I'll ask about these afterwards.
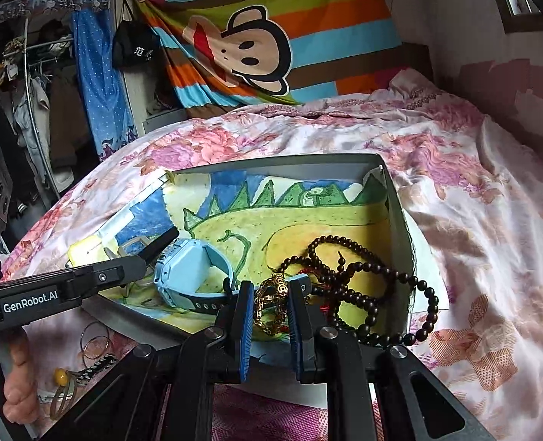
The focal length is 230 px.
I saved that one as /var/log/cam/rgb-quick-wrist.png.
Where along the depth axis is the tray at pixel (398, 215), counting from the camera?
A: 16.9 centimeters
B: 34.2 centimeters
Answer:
A
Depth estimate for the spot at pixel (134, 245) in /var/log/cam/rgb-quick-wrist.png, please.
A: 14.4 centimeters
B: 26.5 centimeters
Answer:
B
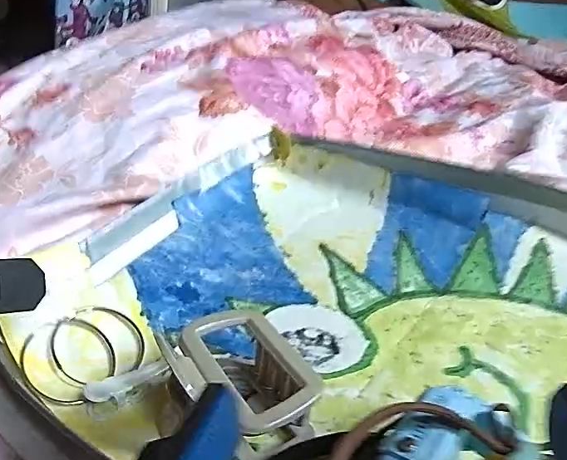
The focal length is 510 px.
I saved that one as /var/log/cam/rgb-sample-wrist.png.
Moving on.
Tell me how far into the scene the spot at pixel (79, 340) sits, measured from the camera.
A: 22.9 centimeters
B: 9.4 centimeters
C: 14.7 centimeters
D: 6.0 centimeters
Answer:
A
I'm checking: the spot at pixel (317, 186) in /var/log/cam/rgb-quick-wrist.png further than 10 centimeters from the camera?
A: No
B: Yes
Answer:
B
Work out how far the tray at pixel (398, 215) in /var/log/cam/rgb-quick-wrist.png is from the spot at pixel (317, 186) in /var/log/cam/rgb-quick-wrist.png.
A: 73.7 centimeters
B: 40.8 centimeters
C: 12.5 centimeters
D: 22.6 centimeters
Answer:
C
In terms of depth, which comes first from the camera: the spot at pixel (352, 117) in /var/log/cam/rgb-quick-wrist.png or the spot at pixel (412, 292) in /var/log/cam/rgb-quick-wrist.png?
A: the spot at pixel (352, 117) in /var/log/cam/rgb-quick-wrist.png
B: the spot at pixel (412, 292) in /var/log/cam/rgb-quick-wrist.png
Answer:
B
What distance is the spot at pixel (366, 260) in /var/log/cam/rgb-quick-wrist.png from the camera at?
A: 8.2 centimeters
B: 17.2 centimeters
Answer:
B
